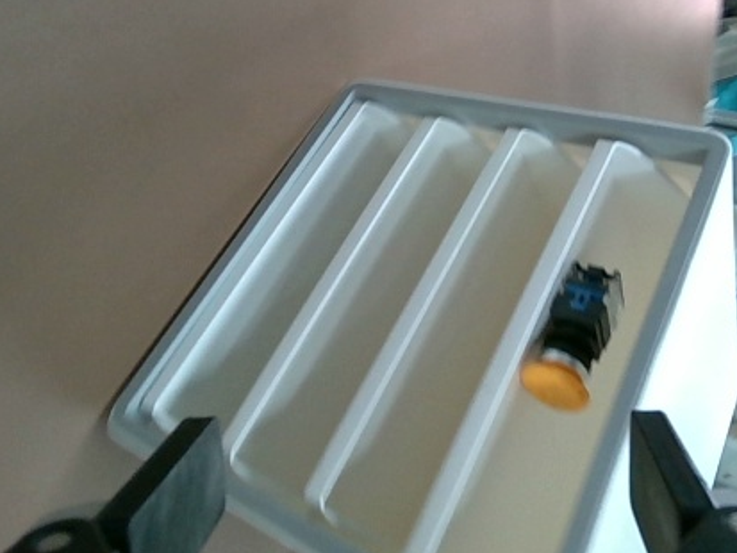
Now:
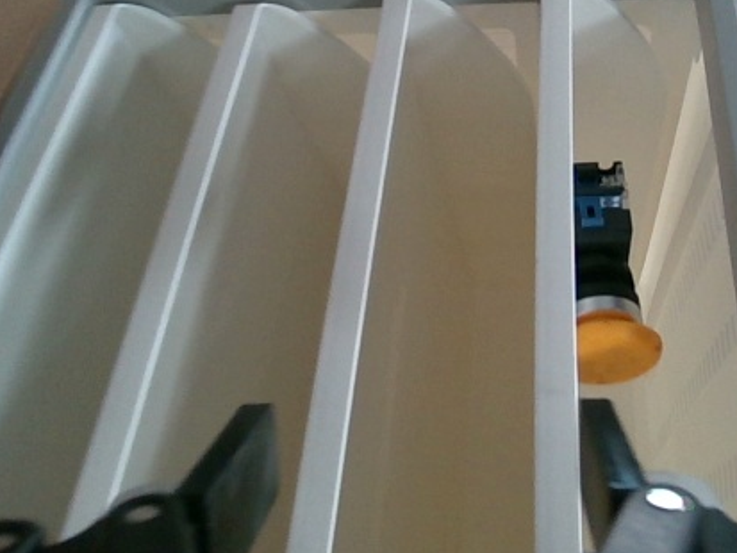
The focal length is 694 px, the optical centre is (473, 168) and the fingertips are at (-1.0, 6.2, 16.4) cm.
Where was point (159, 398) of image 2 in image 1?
[316, 342]
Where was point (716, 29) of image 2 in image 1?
[693, 201]
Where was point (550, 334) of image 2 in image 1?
[502, 357]
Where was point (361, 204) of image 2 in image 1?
[443, 256]
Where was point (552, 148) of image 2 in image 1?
[552, 253]
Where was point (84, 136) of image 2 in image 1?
[331, 175]
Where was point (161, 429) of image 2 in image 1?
[312, 360]
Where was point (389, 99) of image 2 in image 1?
[482, 197]
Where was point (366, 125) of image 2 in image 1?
[464, 209]
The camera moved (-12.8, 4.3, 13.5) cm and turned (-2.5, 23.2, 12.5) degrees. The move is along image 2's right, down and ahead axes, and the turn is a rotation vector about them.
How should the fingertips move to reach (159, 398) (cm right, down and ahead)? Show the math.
Same point in image 1: (316, 342)
Lens distortion: small
Without the rotation = (316, 342) rotated by (2.5, -23.2, -12.5) degrees = (27, 409)
Shift in x = 27 − 159 = -132 px
Pixels from centre = 27 − 473 = -446 px
Depth = (focal length × move right − pixels from centre × move ahead) / shift = (694 × (-12.8) − (-446) × 13.5) / (-132) = (-8883.2 − (-6021)) / (-132) = -2862.2 / (-132) = 21.7 cm
Right of the camera = (x − centre x) × depth / focal length = (159 − 473) × 21.7 / 694 = -9.8 cm
Down from the camera = (y − centre y) × depth / focal length = (398 − 168) × 21.7 / 694 = 7.2 cm
Offset = (right, down, depth) − fingertips = (-9.8, 7.2, 21.7) − (-1.0, 6.2, 16.4) = (-8.8, 1.0, 5.3) cm
Would closing now pinch that exact spot? no
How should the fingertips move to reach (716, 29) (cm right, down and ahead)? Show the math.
Same point in image 1: (693, 201)
Lens distortion: small
Without the rotation = (693, 201) rotated by (2.5, -23.2, -12.5) degrees = (405, 154)
Shift in x = 405 − 716 = -311 px
Pixels from centre = 405 − 473 = -68 px
Depth = (focal length × move right − pixels from centre × move ahead) / shift = (694 × (-12.8) − (-68) × 13.5) / (-311) = (-8883.2 − (-918)) / (-311) = -7965.2 / (-311) = 25.6 cm
Right of the camera = (x − centre x) × depth / focal length = (716 − 473) × 25.6 / 694 = 9.0 cm
Down from the camera = (y − centre y) × depth / focal length = (29 − 168) × 25.6 / 694 = -5.1 cm
Offset = (right, down, depth) − fingertips = (9.0, -5.1, 25.6) − (-1.0, 6.2, 16.4) = (10.0, -11.3, 9.2) cm
Would closing now pinch that exact spot? no
